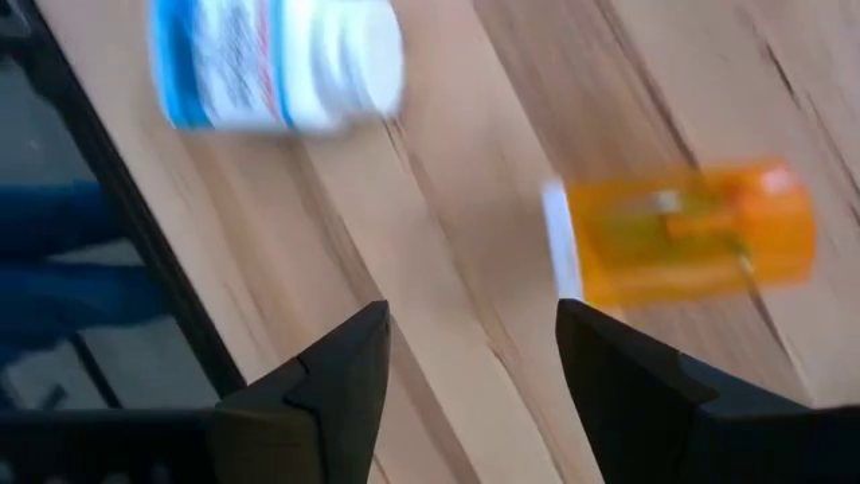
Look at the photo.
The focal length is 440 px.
- Suppose you drive the end effector forward by 2.6 cm. Would you still come up short of the blue-labelled white bottle @ 270,65? Write 1 for yes and 0 for no.
- 1
- Work out how far left or right the blue-labelled white bottle @ 270,65 is from the claw. (in centimeters) Tell me briefly.
- Roughly 6.5 cm left.
- In the camera on the hand, the blue-labelled white bottle @ 270,65 is how much up or down from the gripper center line? (in centimeters) Tell me briefly.
- That's 6.1 cm up, gripper frame.
